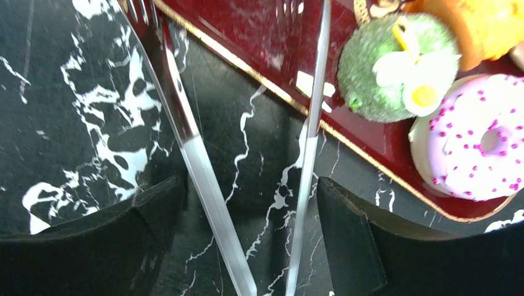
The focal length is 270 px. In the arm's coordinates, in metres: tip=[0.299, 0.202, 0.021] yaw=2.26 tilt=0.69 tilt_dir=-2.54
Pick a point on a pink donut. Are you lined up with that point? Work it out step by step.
Pink donut: at (476, 148)
Spot straight below the gripper: (247, 177)
Gap right in the picture: about 0.112 m
Gap up in the picture: about 0.022 m
Picture right, in the arm's axes = (cos(yaw), sin(yaw)) = (cos(2.26), sin(2.26)) = (-0.636, 0.772)
Picture up, in the arm's axes = (-sin(yaw), cos(yaw)) = (-0.772, -0.636)
Move = gap right * picture right + gap up * picture up = 0.112 * (-0.636, 0.772) + 0.022 * (-0.772, -0.636) = (-0.088, 0.072) m
Goal = tip + move = (0.299, 0.202) + (-0.088, 0.072) = (0.211, 0.274) m
Length of the move = sqrt((-0.088)^2 + 0.072^2) = 0.114 m
Lined up (within 0.02 m)? 0.114 >= 0.02, so no
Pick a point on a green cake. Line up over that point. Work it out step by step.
Green cake: at (386, 71)
Spot straight below the gripper: (247, 177)
Gap right in the picture: about 0.062 m
Gap up in the picture: about 0.058 m
Picture right, in the arm's axes = (cos(yaw), sin(yaw)) = (cos(2.26), sin(2.26)) = (-0.636, 0.772)
Picture up, in the arm's axes = (-sin(yaw), cos(yaw)) = (-0.772, -0.636)
Move = gap right * picture right + gap up * picture up = 0.062 * (-0.636, 0.772) + 0.058 * (-0.772, -0.636) = (-0.084, 0.011) m
Goal = tip + move = (0.299, 0.202) + (-0.084, 0.011) = (0.215, 0.213) m
Length of the move = sqrt((-0.084)^2 + 0.011^2) = 0.085 m
Lined up before the move (within 0.02 m)? 0.085 >= 0.02, so no
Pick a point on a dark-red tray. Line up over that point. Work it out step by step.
Dark-red tray: at (247, 30)
Spot straight below the gripper: (247, 177)
Gap right in the picture: about 0.001 m
Gap up in the picture: about 0.081 m
Picture right, in the arm's axes = (cos(yaw), sin(yaw)) = (cos(2.26), sin(2.26)) = (-0.636, 0.772)
Picture up, in the arm's axes = (-sin(yaw), cos(yaw)) = (-0.772, -0.636)
Move = gap right * picture right + gap up * picture up = 0.001 * (-0.636, 0.772) + 0.081 * (-0.772, -0.636) = (-0.063, -0.051) m
Goal = tip + move = (0.299, 0.202) + (-0.063, -0.051) = (0.236, 0.151) m
Length of the move = sqrt((-0.063)^2 + (-0.051)^2) = 0.081 m
Lined up before the move (within 0.02 m)? 0.081 >= 0.02, so no
